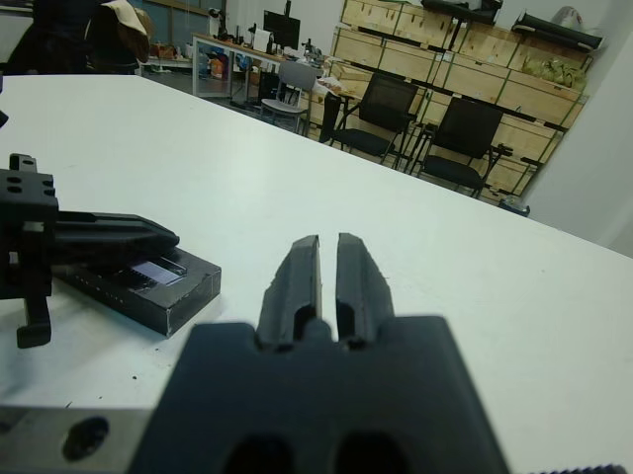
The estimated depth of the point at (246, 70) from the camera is 357 cm.
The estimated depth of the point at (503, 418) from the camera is 21 cm.
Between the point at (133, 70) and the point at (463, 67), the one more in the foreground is the point at (133, 70).
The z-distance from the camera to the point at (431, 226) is 45 cm.
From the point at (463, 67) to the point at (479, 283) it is 263 cm.
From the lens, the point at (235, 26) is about 346 cm away.
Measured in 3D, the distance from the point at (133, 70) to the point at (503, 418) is 260 cm.
